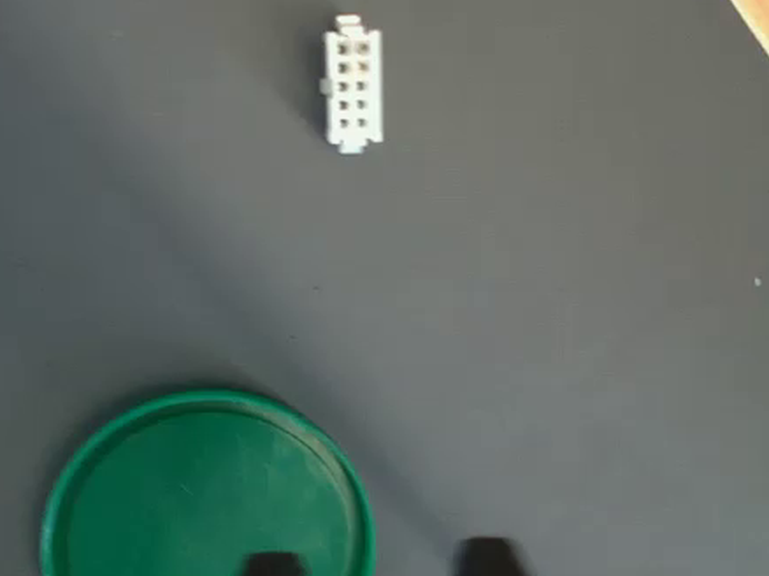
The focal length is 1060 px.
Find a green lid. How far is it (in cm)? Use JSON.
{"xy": [199, 480], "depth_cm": 27.7}
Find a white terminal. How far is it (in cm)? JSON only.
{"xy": [352, 85], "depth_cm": 25.4}
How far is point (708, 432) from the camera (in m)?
0.30
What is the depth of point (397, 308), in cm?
27.7
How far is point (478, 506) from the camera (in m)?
0.29
